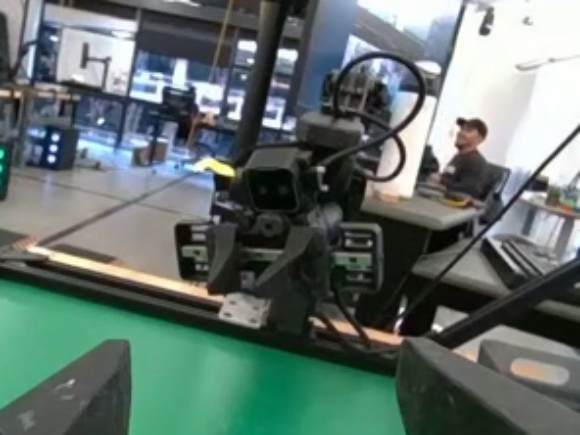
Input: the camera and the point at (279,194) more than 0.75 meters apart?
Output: no
